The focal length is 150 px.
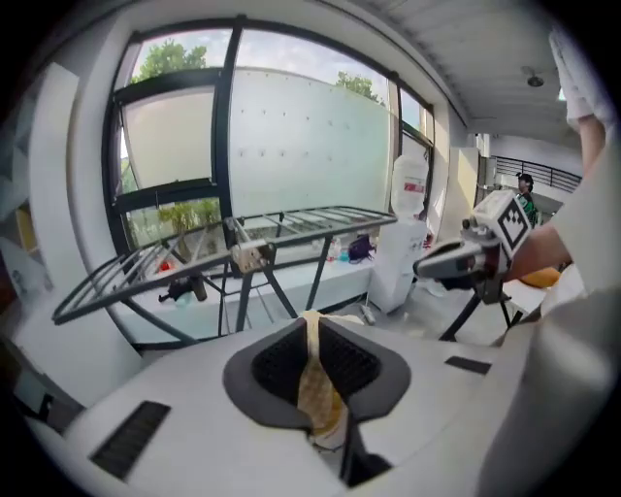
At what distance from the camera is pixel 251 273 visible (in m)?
0.31

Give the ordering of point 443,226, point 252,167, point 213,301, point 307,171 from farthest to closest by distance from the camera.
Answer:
1. point 443,226
2. point 307,171
3. point 252,167
4. point 213,301

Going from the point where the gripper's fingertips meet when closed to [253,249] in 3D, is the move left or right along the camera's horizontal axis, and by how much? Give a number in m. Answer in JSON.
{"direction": "left", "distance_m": 0.124}

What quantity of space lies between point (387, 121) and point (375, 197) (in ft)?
2.92

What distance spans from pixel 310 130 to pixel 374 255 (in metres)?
1.32

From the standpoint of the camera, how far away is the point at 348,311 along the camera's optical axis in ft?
4.24

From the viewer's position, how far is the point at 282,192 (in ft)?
3.58

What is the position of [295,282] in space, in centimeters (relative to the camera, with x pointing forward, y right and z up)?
(105.4, -10.7, -25.2)

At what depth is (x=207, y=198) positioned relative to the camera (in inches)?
34.09

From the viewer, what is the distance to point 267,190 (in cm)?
103.9

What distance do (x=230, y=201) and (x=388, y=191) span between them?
1.60 m

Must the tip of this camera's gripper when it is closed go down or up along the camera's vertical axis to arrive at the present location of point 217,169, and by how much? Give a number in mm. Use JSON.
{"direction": "up", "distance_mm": 553}

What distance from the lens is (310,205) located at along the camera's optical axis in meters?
1.22

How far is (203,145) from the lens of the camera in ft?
2.48

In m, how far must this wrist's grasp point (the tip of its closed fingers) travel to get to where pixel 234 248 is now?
0.24

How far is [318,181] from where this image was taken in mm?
1172

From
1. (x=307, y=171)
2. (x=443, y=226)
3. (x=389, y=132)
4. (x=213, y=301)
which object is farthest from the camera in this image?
(x=443, y=226)

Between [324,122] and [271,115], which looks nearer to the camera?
[271,115]

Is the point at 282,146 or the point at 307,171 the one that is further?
the point at 307,171

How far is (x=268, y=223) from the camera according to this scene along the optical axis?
3.751ft

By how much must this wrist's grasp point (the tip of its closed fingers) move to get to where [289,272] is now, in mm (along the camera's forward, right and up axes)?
(1083, -177, -142)

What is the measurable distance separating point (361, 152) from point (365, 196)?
44.0 centimetres

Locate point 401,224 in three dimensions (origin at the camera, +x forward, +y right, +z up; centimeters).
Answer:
(97.2, 67.1, 17.7)

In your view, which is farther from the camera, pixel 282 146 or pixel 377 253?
pixel 377 253

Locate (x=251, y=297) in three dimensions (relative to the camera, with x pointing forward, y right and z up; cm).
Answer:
(89.0, -37.8, -31.8)

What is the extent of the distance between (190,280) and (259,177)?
32.97 inches

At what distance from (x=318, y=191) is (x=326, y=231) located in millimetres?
932
